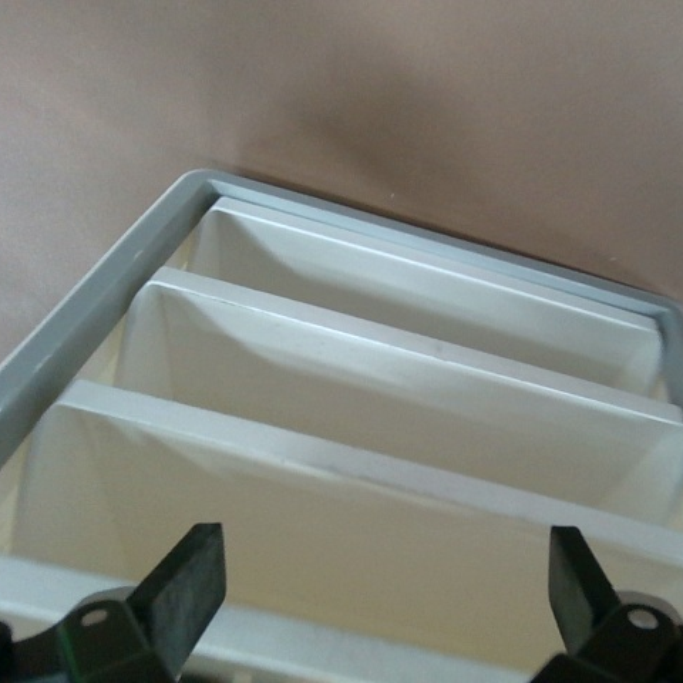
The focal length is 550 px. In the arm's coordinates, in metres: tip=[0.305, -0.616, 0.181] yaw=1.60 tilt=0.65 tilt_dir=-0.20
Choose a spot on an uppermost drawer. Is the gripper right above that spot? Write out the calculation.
Uppermost drawer: pixel (387, 555)
Where the gripper would land: (455, 249)
Gap right in the image ≈ -0.008 m
Gap up in the image ≈ -0.049 m
Image right, in the arm's axes = (cos(yaw), sin(yaw)) = (cos(1.60), sin(1.60)) = (-0.029, 1.000)
Image up, in the arm's axes = (-sin(yaw), cos(yaw)) = (-1.000, -0.029)
Move = gap right · image right + gap up · image up = -0.008 · (-0.029, 1.000) + (-0.049) · (-1.000, -0.029) = (0.049, -0.007) m
New position = tip + move = (0.305, -0.616) + (0.049, -0.007) = (0.354, -0.623) m
Length of the move = √(0.049² + (-0.007)²) = 0.049 m
Lined up (within 0.02 m)? 0.049 ≥ 0.02, so no
